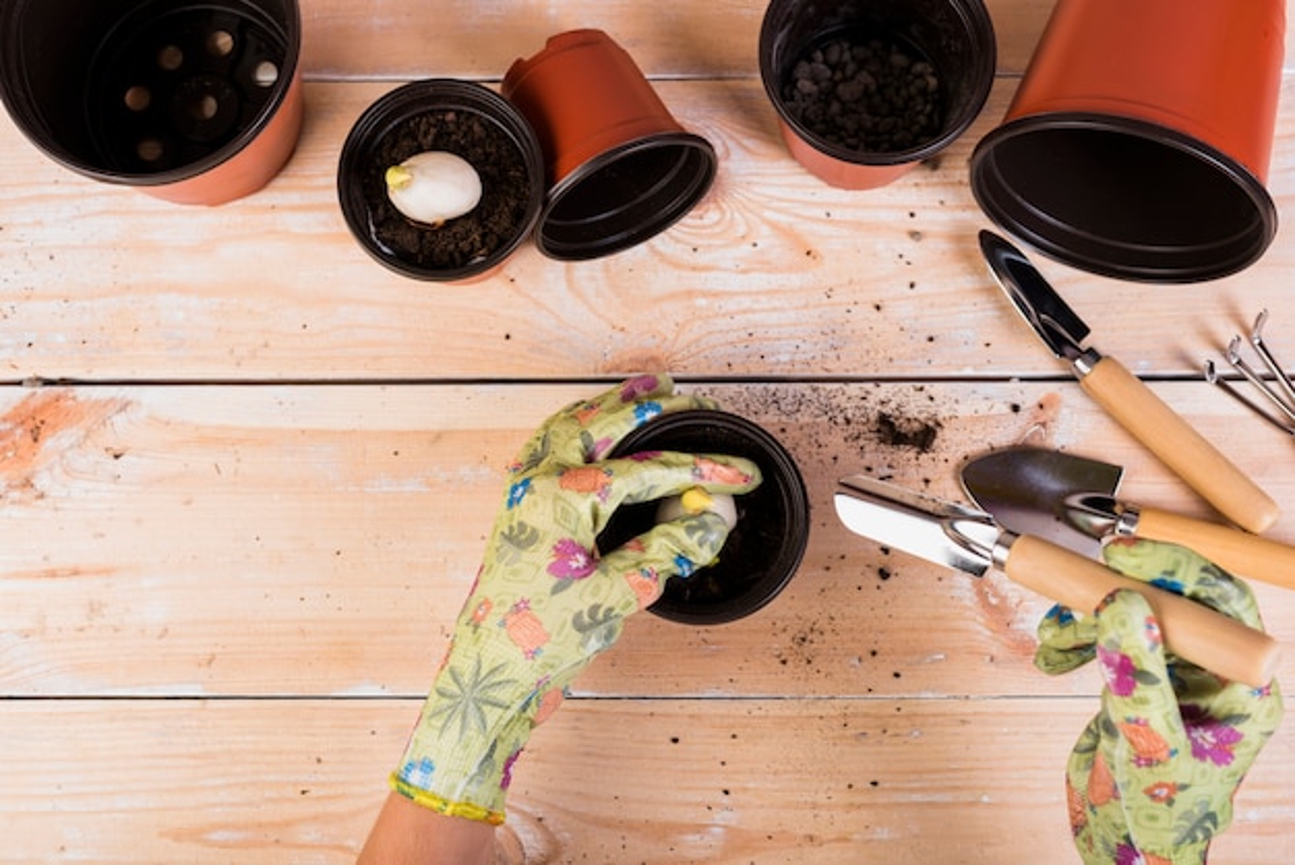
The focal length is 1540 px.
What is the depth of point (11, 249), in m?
0.753
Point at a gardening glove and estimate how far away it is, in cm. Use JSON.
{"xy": [557, 588], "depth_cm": 66.5}
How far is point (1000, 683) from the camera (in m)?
0.732
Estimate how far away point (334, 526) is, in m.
0.744
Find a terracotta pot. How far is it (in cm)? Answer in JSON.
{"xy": [605, 147], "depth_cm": 68.7}
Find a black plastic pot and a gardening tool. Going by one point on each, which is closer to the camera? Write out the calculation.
Black plastic pot: pixel (754, 528), depth ~ 71.6 cm
Gardening tool: pixel (1045, 574), depth ~ 60.9 cm
Comparison: 60.9 < 71.6
Closer to the camera: gardening tool
